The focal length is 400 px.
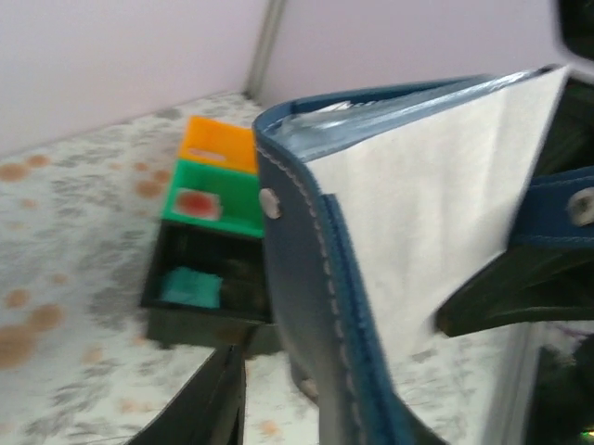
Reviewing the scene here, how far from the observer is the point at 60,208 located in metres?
0.512

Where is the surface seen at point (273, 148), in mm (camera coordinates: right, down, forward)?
(-5, -15, 80)

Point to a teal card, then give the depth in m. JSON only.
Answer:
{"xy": [187, 286], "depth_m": 0.469}

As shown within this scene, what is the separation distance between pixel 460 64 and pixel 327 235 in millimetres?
739

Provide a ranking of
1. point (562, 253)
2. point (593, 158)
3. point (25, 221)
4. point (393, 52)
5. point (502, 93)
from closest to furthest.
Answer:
1. point (502, 93)
2. point (562, 253)
3. point (593, 158)
4. point (25, 221)
5. point (393, 52)

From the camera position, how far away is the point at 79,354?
1.284 feet

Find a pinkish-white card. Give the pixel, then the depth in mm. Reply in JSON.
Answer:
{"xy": [199, 202], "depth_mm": 545}

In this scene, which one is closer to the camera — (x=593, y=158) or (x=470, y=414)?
(x=593, y=158)

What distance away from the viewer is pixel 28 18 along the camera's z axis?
1.523 feet

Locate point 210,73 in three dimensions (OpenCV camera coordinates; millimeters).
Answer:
(-177, -302, 804)

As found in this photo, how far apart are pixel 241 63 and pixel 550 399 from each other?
0.804m

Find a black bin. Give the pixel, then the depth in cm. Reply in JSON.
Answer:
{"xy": [163, 311], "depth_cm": 37.3}

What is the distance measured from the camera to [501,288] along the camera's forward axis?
12.7 centimetres

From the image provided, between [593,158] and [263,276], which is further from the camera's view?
[263,276]

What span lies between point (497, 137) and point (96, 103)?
65.7 cm

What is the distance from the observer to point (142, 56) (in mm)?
639

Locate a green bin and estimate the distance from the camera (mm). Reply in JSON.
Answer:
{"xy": [242, 209], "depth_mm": 594}

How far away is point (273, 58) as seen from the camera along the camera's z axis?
0.889 meters

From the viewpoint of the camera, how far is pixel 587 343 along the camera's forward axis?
1.579 feet

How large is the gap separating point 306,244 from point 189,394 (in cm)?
3.3

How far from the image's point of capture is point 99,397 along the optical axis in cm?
37.1
